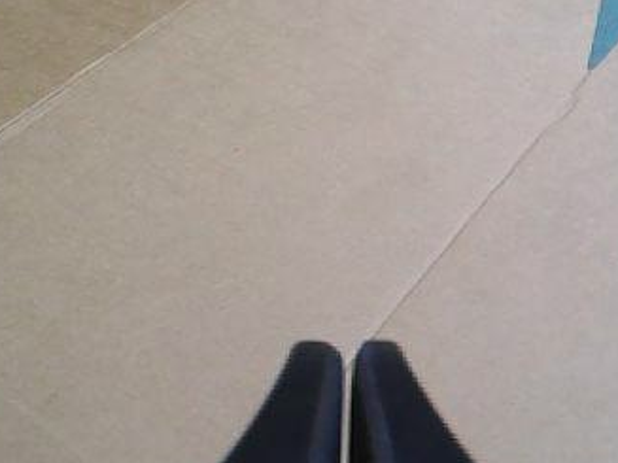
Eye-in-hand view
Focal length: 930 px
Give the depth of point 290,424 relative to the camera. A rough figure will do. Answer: 10 cm
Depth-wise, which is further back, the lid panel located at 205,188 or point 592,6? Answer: point 592,6
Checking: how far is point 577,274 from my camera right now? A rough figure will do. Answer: 34 cm
